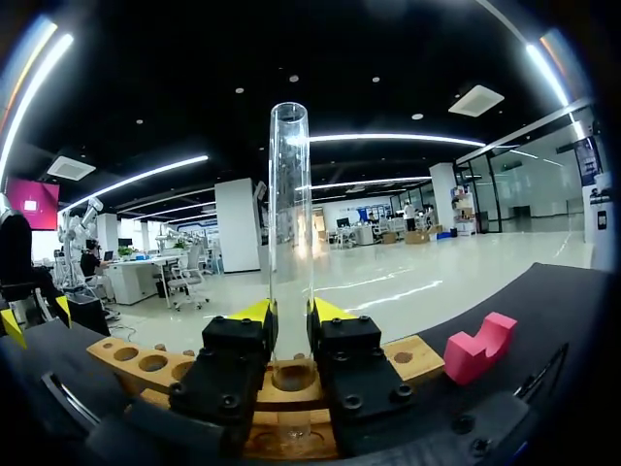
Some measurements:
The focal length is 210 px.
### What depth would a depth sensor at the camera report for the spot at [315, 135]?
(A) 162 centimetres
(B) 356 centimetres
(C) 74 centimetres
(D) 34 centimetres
B

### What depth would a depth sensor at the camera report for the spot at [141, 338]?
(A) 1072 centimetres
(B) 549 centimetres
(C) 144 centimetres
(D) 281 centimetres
C

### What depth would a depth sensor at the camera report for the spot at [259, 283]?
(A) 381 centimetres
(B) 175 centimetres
A

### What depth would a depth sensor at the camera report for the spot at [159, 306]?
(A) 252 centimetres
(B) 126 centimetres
A

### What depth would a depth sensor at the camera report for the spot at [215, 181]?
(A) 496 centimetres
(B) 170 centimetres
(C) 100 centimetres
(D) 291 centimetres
A

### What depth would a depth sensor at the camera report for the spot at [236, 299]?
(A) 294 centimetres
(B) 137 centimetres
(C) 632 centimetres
A

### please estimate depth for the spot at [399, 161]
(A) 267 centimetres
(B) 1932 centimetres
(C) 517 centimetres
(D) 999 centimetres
C

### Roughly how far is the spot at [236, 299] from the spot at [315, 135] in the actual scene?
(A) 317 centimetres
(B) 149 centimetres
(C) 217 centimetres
A

